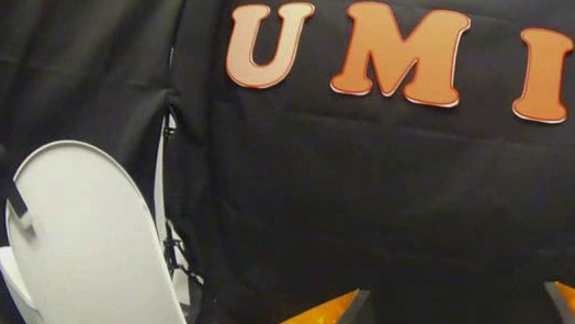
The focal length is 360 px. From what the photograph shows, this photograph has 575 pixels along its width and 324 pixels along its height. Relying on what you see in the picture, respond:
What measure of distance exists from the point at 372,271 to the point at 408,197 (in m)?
0.308

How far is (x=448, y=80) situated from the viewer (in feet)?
3.056

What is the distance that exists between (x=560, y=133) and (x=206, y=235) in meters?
1.405

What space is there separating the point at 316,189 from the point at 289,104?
12.76 inches

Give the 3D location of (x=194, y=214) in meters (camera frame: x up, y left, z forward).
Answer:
(-0.251, 0.426, 1.545)

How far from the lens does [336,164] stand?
1117 millimetres

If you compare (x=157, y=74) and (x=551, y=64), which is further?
(x=157, y=74)

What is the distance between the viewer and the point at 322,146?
113.5cm

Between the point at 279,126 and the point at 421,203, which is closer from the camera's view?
the point at 421,203

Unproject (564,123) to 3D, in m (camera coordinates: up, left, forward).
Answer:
(0.128, -0.767, 0.786)

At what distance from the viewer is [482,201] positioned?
2.953 feet

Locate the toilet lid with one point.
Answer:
(94,260)

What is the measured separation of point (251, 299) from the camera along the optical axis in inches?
55.03

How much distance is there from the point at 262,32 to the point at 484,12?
773mm

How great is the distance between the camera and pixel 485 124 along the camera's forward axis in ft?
2.944

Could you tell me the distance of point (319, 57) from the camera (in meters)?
1.127

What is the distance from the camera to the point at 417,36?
972 mm

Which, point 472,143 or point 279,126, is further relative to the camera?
point 279,126
